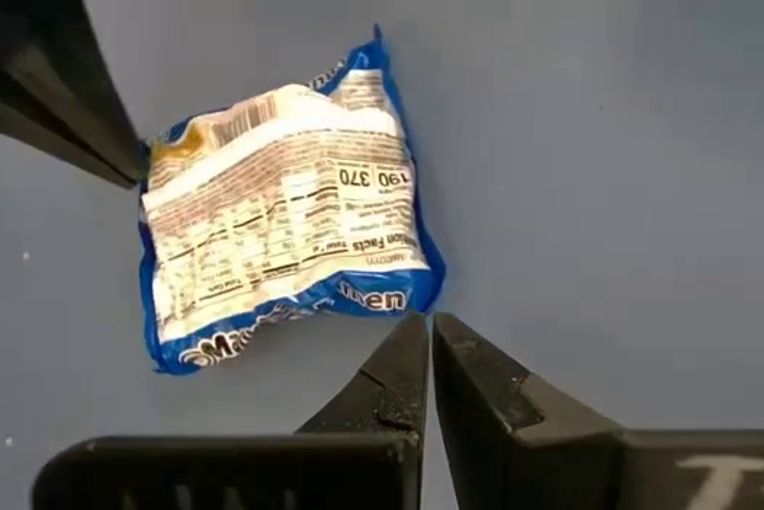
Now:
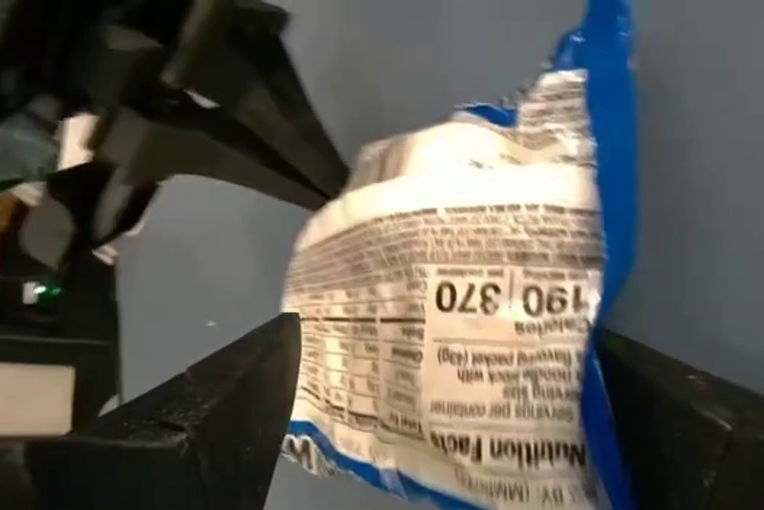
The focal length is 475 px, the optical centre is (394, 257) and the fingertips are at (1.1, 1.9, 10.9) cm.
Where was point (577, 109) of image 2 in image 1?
[377, 90]
